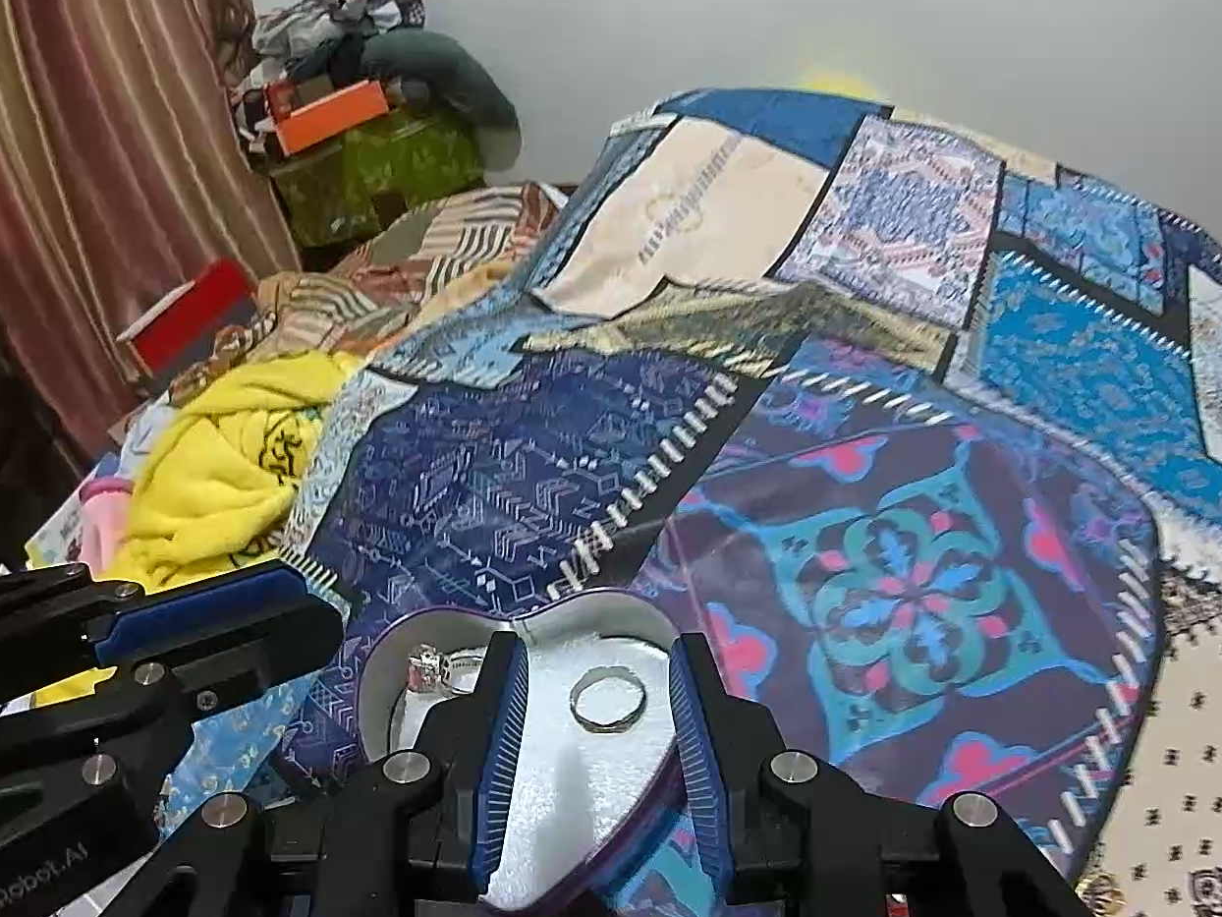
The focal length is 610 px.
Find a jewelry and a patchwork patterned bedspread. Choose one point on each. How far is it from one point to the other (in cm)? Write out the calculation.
Jewelry: at (606, 671), depth: about 17.6 cm
Patchwork patterned bedspread: at (906, 405), depth: about 24.0 cm
Gap across the image: about 16.4 cm
Depth gap = 24.0 - 17.6 = 6.4 cm
Total distance = sqrt(gap across the image^2 + depth gap^2) = sqrt(16.4^2 + 6.4^2) = 17.6 cm
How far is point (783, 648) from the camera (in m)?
0.19
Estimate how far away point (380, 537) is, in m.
0.28
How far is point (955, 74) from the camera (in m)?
0.84
